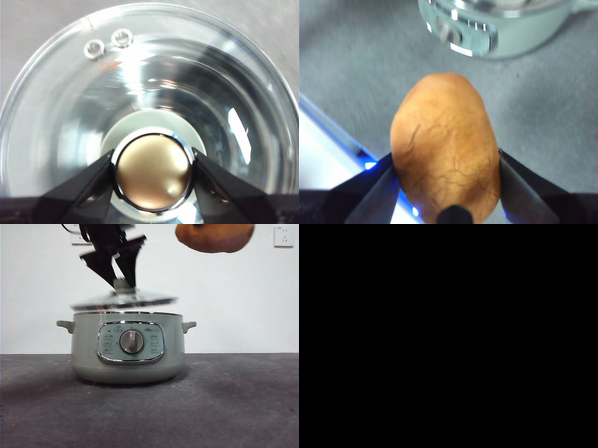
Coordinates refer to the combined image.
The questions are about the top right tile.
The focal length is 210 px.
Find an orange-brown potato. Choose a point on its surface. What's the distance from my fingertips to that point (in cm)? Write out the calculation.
Where the fingertips would meet: pixel (453, 161), depth ≈ 12.3 cm
Orange-brown potato: pixel (446, 154), depth ≈ 8.9 cm
Ahead = object depth - fingertip depth = 8.9 - 12.3 = -3.4 cm
Right of the fingertips ≈ -0.3 cm
Down from the fingertips ≈ -1.1 cm
Distance = √(ahead² + right² + down²) = √((-3.4)² + (-0.3)² + (-1.1)²) = 3.6 cm
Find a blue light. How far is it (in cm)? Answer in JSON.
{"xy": [327, 154], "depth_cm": 35.9}
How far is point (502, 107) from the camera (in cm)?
35.0
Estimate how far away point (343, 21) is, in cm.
38.6
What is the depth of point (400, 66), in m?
0.370
